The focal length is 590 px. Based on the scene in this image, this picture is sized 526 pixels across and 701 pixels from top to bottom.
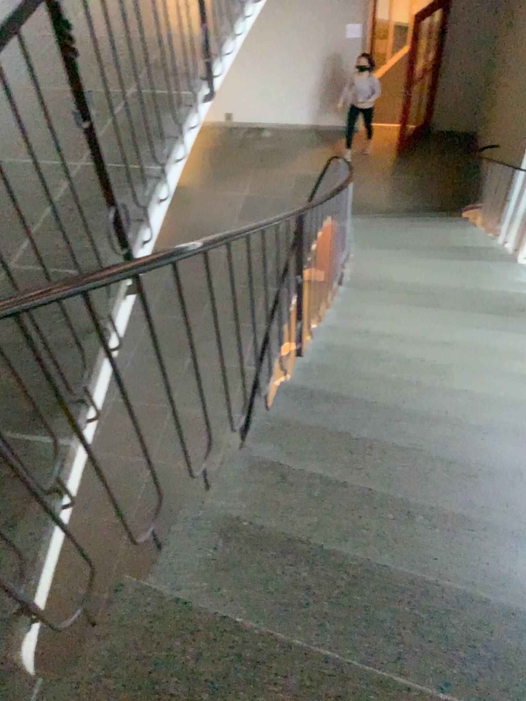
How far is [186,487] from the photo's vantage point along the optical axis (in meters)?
1.72

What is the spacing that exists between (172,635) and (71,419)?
54 centimetres

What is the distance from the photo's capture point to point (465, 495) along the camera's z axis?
196 cm

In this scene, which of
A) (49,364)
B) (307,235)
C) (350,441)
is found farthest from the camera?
(307,235)

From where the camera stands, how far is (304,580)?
150 centimetres

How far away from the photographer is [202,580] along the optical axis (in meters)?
1.50

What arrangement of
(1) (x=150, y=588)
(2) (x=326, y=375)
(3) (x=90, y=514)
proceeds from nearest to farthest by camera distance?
1. (3) (x=90, y=514)
2. (1) (x=150, y=588)
3. (2) (x=326, y=375)

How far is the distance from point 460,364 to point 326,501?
5.08 ft

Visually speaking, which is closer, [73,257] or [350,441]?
[73,257]

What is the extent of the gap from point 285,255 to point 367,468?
96cm

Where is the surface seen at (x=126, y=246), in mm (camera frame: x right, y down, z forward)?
(-486, -346, 2096)

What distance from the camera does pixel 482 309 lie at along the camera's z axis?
4.07m

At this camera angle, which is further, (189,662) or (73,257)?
(73,257)

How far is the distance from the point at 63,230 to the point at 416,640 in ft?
5.44

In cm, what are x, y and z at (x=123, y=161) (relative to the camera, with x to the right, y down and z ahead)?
(-59, -78, 250)

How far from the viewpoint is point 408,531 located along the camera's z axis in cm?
176

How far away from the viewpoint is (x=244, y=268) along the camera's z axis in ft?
6.22

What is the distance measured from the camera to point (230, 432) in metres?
2.07

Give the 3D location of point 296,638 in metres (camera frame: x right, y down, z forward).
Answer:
(0.08, 0.67, 1.34)

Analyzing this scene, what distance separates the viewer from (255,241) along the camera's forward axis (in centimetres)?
202

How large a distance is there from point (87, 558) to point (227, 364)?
0.87 meters

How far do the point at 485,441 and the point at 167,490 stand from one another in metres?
1.34

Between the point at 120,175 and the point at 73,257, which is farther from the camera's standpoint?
the point at 120,175
